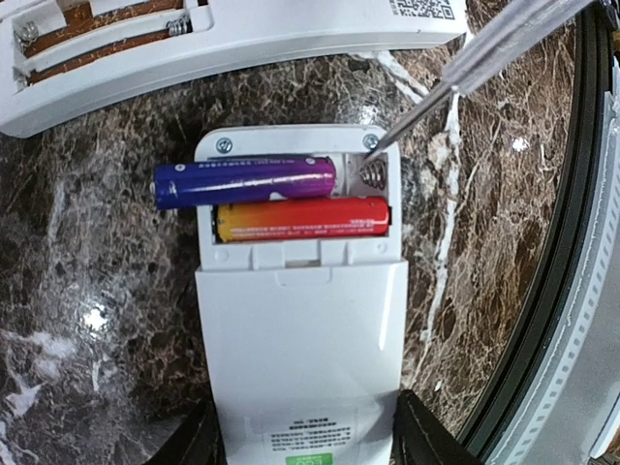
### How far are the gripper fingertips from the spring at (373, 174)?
7.2 cm.

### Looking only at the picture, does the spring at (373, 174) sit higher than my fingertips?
Yes.

